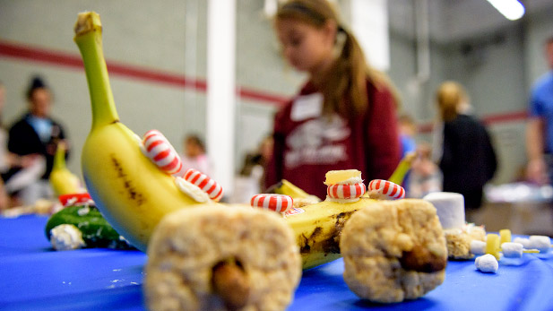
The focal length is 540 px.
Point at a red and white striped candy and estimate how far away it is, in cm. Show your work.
Location: (161, 151)
Edges: (146, 132), (177, 171)
Apparent size = √((177 - 146)² + (171 - 132)²) = 50 px
Physical size ≈ 2.5 cm
Depth = focal length × physical size / apparent size = 540 × 2.5 / 50 = 27.0 cm
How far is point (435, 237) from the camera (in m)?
0.254
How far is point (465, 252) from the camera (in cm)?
32.9
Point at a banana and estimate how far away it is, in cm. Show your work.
Location: (155, 187)
Edges: (90, 131), (332, 260)
Apparent size = √((332 - 90)² + (260 - 131)²) = 274 px
Physical size ≈ 13.8 cm
Depth = focal length × physical size / apparent size = 540 × 13.8 / 274 = 27.2 cm
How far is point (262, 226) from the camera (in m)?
0.224
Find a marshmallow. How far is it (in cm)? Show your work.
Location: (448, 208)
Edges: (435, 193), (462, 227)
Apparent size = √((462 - 435)² + (227 - 193)²) = 43 px
Physical size ≈ 2.7 cm
Depth = focal length × physical size / apparent size = 540 × 2.7 / 43 = 33.9 cm
